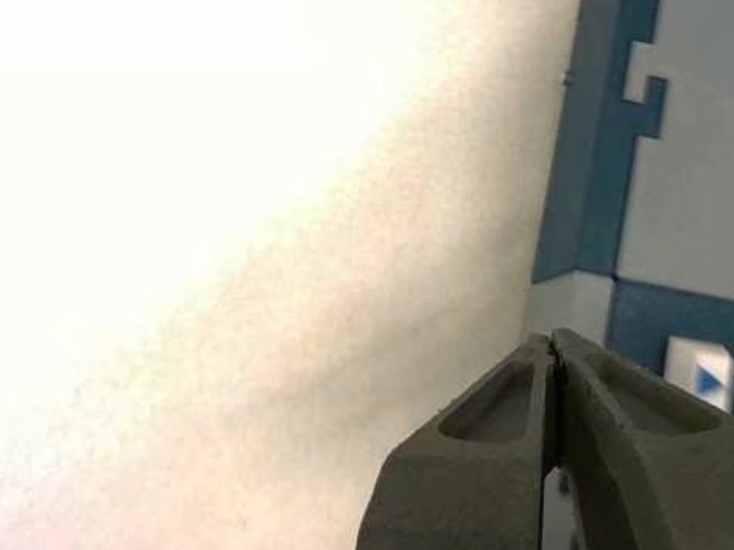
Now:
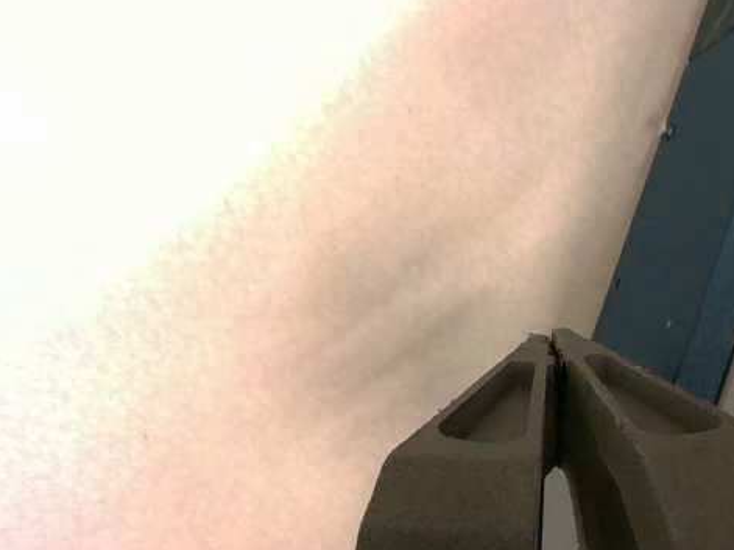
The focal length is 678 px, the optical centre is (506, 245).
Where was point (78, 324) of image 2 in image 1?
[205, 422]
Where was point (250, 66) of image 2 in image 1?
[389, 216]
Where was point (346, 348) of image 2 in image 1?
hidden
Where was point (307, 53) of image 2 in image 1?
[439, 211]
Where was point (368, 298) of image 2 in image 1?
hidden
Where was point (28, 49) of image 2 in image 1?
[206, 178]
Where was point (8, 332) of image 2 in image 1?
[143, 421]
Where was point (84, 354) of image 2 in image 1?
[206, 449]
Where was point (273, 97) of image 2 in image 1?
[404, 245]
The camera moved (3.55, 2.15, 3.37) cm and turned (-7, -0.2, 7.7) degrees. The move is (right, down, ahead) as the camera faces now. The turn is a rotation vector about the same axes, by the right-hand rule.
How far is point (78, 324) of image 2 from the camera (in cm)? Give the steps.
Match in image 1: (205, 422)
Lens distortion: small
Corrected for the turn = (205, 422) rotated by (7, 0.2, -7.7) degrees = (236, 373)
Parallax in x = 236 - 78 = 158 px
Pixels from centre = 236 - 506 = -270 px
Depth = (focal length · move right - pixels from centre · move ahead) / parallax = (678 · 3.55 - (-270) · 3.37) / 158 = (2406.9 - (-909.9)) / 158 = 3316.8 / 158 = 21.0 cm
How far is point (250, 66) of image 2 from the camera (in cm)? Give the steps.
Match in image 1: (389, 216)
Lens distortion: small
Corrected for the turn = (389, 216) rotated by (7, 0.2, -7.7) degrees = (382, 149)
Parallax in x = 382 - 250 = 132 px
Pixels from centre = 382 - 506 = -124 px
Depth = (focal length · move right - pixels from centre · move ahead) / parallax = (678 · 3.55 - (-124) · 3.37) / 132 = (2406.9 - (-417.88)) / 132 = 2824.78 / 132 = 21.4 cm
